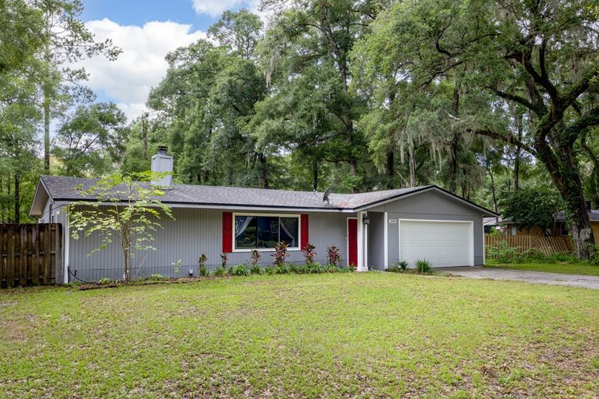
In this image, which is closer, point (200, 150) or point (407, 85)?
point (407, 85)

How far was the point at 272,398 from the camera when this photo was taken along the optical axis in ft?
11.3

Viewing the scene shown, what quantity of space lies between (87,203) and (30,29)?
12.1 feet

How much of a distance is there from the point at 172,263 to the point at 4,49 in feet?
19.9

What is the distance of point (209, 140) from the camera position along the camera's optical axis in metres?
25.9

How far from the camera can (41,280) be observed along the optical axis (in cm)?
878

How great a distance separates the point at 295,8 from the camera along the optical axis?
20978mm

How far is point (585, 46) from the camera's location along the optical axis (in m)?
13.6

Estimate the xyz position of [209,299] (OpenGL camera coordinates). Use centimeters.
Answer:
(-170, -189, -722)

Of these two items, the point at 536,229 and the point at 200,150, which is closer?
the point at 536,229

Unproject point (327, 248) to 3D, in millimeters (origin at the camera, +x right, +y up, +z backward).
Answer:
(974, -1711, -13261)

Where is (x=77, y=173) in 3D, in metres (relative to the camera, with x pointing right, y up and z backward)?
(-12.36, 1.45, -21.48)

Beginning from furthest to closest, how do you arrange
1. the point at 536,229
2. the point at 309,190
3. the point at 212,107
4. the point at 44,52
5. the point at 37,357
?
the point at 309,190 → the point at 212,107 → the point at 536,229 → the point at 44,52 → the point at 37,357

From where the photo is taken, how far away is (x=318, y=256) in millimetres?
13058

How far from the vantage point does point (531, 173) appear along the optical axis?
27.4 meters

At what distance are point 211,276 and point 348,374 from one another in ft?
23.9

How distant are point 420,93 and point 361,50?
2756mm

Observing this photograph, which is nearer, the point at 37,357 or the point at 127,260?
the point at 37,357

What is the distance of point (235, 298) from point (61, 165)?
20.3 meters

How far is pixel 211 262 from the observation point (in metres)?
11.4

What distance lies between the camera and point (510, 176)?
34.4 meters

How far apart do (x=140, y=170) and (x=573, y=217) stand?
81.1 feet

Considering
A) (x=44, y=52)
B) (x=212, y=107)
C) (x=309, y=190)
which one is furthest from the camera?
(x=309, y=190)
